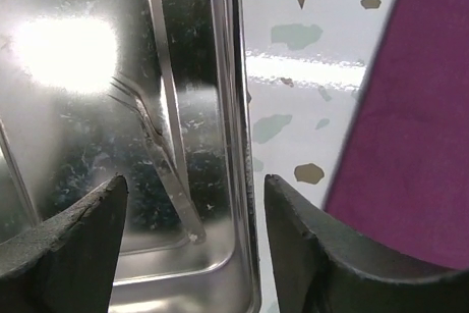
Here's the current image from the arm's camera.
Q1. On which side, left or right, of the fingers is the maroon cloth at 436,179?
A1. From what I can see, right.

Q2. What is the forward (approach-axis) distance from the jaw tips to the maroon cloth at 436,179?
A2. I'd say 0.051 metres.

